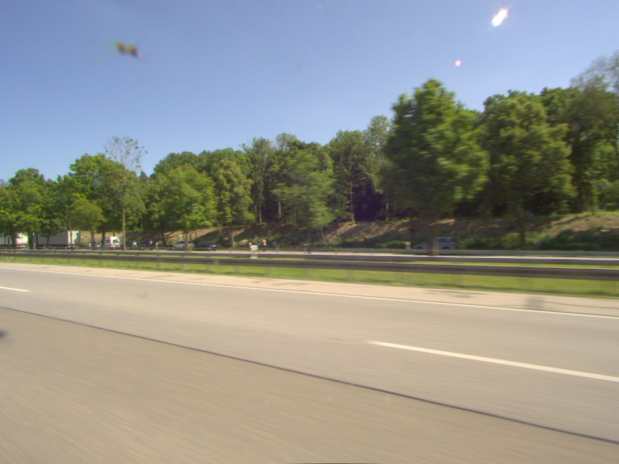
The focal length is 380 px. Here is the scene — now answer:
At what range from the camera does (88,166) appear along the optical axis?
47.0m

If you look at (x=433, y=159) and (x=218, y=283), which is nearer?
(x=218, y=283)

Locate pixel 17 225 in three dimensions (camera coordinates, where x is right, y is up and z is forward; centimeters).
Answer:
(-4292, 88, 5901)

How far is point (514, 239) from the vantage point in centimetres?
4260

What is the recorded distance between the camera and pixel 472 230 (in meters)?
48.1

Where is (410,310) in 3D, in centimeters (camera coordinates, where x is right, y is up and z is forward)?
(217, -161, 797)

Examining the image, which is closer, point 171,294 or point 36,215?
point 171,294

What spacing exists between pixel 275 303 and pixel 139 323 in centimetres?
298

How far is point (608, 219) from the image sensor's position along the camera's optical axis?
131 feet

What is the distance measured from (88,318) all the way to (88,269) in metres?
14.7

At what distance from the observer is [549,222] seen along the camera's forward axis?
143ft

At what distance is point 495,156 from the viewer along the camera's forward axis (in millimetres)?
37484

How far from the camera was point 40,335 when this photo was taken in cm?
633

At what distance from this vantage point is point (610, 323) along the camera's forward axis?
6.50m

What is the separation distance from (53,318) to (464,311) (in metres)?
8.18

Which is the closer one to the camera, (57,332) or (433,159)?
(57,332)

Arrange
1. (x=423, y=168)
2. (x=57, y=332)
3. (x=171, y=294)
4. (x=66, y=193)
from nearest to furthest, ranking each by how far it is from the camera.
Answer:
(x=57, y=332) < (x=171, y=294) < (x=423, y=168) < (x=66, y=193)

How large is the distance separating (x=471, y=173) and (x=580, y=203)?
3601 cm

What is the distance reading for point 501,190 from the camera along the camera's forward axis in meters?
38.4

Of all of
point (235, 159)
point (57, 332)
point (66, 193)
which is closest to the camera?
point (57, 332)

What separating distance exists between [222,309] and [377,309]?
3.34 meters

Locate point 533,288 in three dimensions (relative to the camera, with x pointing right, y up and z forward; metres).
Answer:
(7.63, -1.84, 12.46)

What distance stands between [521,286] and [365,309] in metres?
7.75
